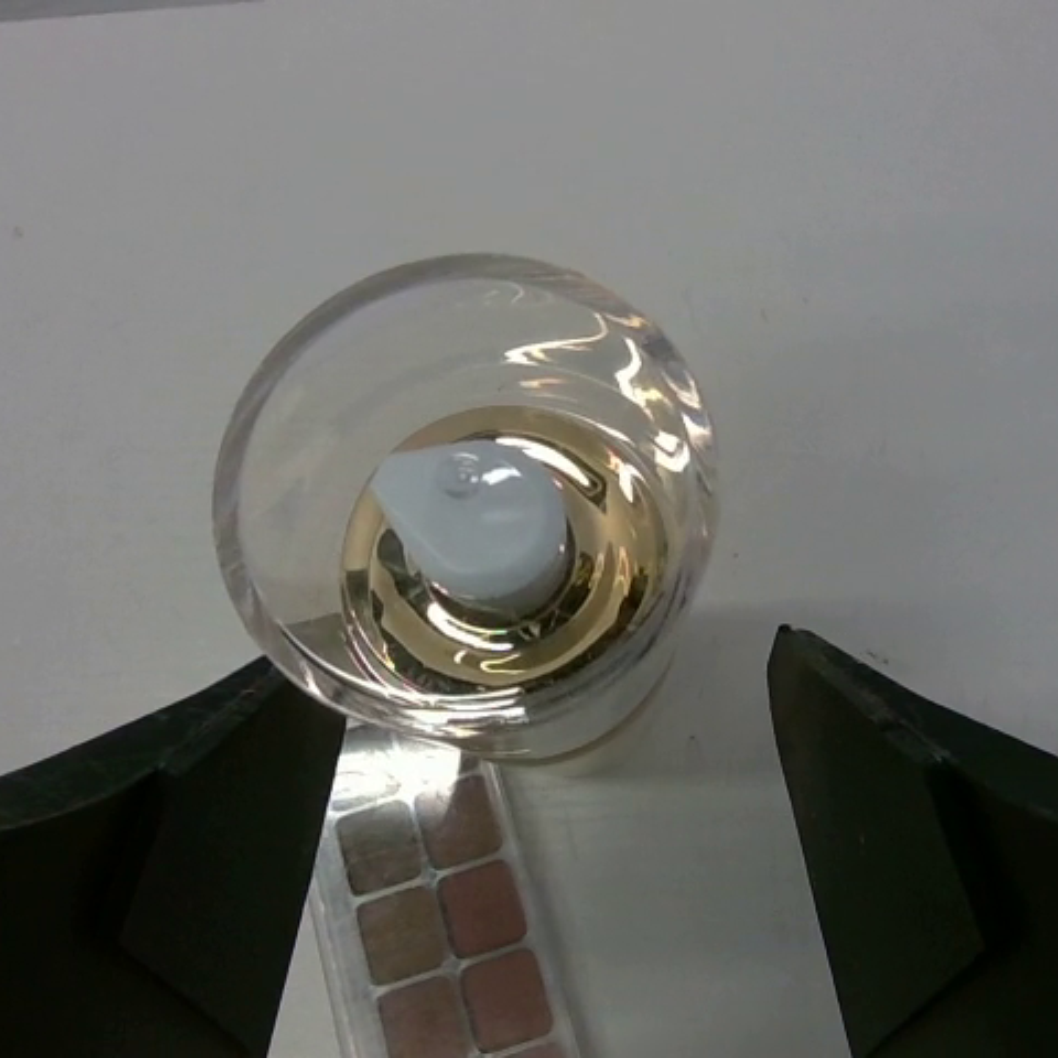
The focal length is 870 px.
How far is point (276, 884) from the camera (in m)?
0.113
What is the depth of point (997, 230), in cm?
25.7
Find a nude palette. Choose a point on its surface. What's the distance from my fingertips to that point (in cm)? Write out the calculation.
Where the fingertips would meet: pixel (554, 647), depth ≈ 14.9 cm
Nude palette: pixel (433, 942), depth ≈ 20.8 cm
Ahead = object depth − fingertip depth = 20.8 − 14.9 = 5.9 cm
Right of the fingertips ≈ -2.9 cm
Down from the fingertips ≈ 8.0 cm
Total distance = √(ahead² + right² + down²) = √(5.9² + (-2.9)² + 8.0²) = 10.4 cm
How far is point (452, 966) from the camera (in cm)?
20.7
